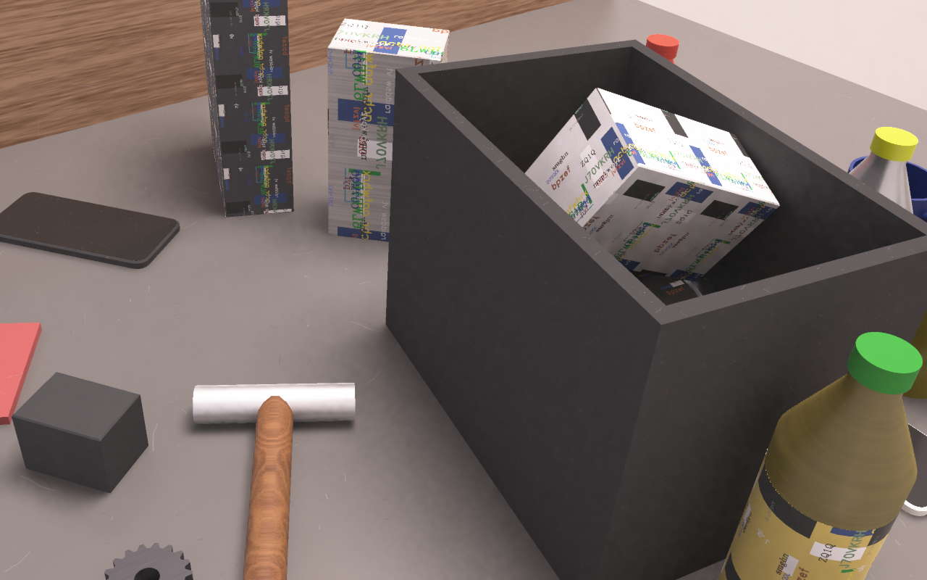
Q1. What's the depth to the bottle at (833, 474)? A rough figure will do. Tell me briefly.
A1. About 45 cm from the camera.

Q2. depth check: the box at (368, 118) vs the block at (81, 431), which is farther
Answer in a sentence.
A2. The box is deeper.

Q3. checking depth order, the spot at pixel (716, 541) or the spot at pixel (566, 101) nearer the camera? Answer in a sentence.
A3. Pretty sure it's the spot at pixel (716, 541).

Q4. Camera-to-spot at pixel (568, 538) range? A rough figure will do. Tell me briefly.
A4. Somewhere near 55 cm.

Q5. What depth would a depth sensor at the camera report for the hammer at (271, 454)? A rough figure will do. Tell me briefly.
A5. Depth: 60 cm.

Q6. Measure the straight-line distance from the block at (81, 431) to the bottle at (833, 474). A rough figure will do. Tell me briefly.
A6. approx 43 cm

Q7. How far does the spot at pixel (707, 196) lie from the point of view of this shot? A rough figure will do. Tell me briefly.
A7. Roughly 56 cm.

